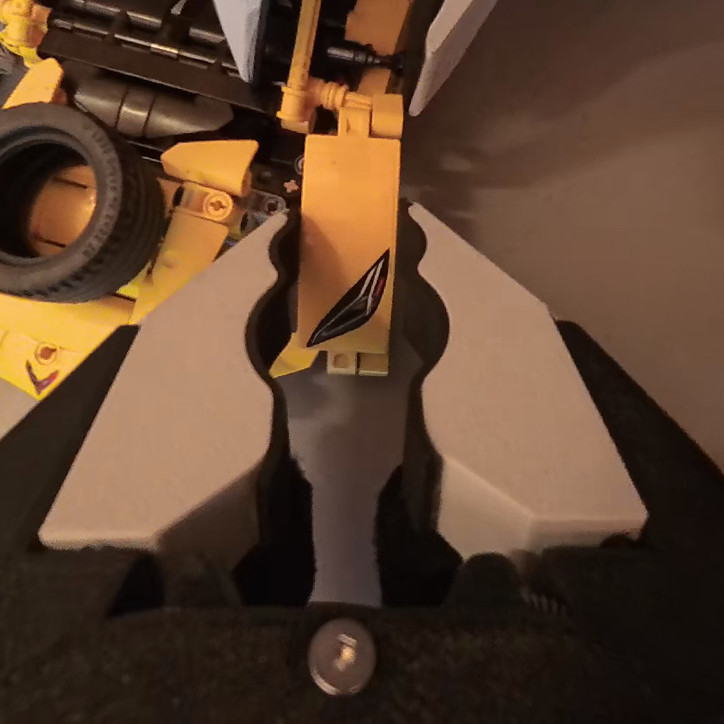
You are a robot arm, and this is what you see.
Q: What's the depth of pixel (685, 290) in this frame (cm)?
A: approximately 17.6 cm
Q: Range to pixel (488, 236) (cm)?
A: approximately 17.9 cm
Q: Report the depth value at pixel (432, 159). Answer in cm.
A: approximately 18.3 cm
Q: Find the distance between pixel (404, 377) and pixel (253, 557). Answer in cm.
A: approximately 6.4 cm
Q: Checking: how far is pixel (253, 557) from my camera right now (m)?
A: approximately 0.163 m
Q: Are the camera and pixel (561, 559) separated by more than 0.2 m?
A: no
